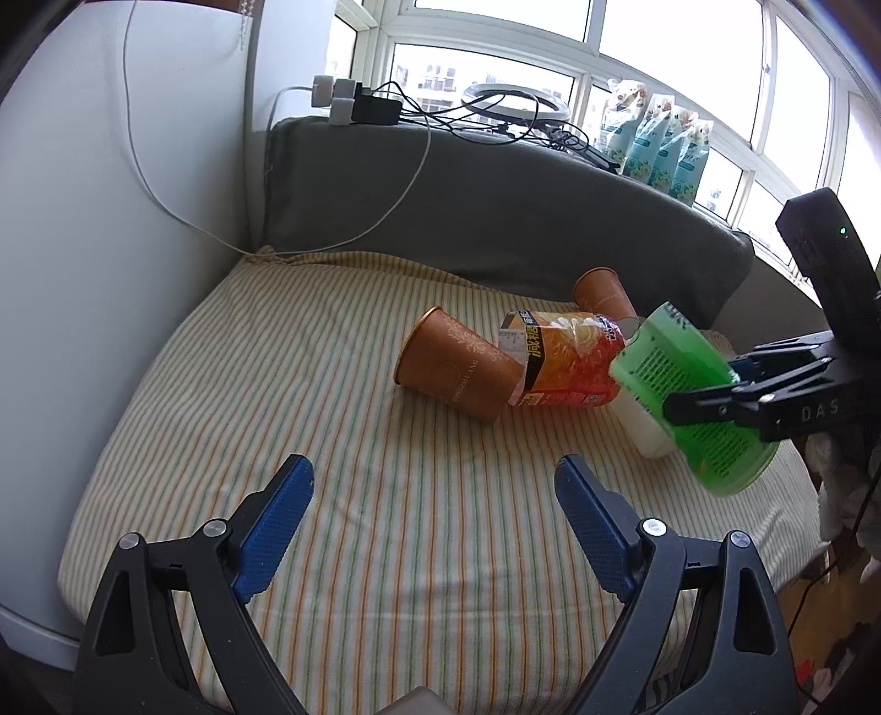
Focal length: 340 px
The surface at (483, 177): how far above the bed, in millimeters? 136 mm
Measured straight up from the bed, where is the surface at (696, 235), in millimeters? 156 mm
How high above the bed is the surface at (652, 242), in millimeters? 112 mm
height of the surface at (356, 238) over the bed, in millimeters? 26 mm
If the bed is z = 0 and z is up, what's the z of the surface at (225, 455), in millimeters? 0 mm
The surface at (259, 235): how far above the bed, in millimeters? 16 mm
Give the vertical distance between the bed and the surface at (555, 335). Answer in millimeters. 71 mm
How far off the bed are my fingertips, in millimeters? 90 mm
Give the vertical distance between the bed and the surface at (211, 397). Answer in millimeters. 0 mm
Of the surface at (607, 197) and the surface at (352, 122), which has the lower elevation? the surface at (607, 197)
